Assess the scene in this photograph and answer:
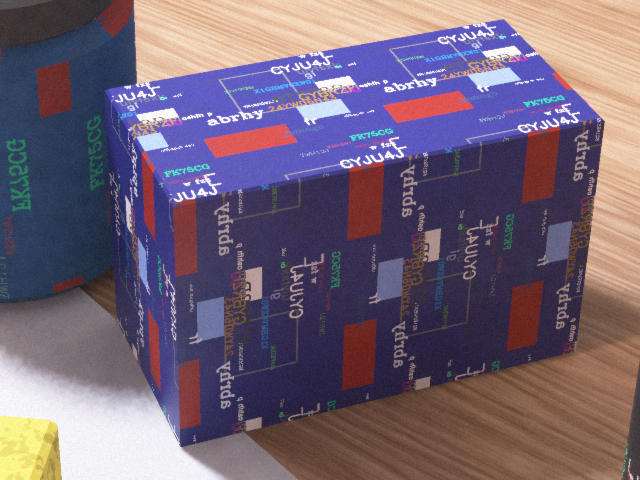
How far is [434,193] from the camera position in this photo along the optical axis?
1.625 ft

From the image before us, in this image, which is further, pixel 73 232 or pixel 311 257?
pixel 73 232

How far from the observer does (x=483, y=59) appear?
1.735 ft

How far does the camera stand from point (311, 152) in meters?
0.486

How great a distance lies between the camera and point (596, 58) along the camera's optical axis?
698mm

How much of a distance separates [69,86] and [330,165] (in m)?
0.088

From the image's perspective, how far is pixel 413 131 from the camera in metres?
0.496

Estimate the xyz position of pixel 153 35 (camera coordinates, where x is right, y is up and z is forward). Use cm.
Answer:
(-6.3, 7.8, 70.5)

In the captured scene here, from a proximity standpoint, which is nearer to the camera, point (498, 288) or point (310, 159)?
point (310, 159)

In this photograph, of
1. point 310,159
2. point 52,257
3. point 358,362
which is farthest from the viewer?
point 52,257

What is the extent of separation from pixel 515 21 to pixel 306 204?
0.263m

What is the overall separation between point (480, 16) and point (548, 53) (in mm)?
37

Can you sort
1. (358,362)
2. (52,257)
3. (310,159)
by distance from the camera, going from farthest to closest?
(52,257) → (358,362) → (310,159)

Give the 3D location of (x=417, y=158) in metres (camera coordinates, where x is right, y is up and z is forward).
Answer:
(0.026, 0.021, 0.487)

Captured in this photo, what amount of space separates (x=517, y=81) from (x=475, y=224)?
4.4 cm

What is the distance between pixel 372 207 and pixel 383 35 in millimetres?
230

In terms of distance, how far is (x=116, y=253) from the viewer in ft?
1.769

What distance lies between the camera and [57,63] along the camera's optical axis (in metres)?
0.518

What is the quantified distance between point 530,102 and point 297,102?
6.4 centimetres

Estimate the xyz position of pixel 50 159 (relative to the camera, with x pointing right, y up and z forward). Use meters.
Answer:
(-0.077, 0.023, 0.533)

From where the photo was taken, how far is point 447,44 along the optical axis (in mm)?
536

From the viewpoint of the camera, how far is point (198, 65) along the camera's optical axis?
2.254 feet
